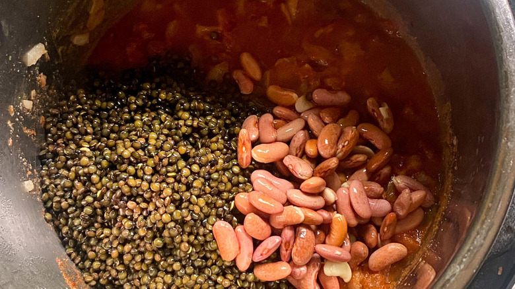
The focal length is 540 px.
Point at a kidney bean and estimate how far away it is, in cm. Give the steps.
Position in the image: (243, 249)
Endpoints: (242, 225), (245, 270)
Apparent size = √((245 − 242)² + (270 − 225)²) = 45 px
Real size ≈ 1.7 cm
Depth = focal length × real size ÷ apparent size = 540 × 1.7 ÷ 45 = 20.4 cm
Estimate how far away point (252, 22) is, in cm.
23.2
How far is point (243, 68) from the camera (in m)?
0.232
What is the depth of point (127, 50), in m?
0.231
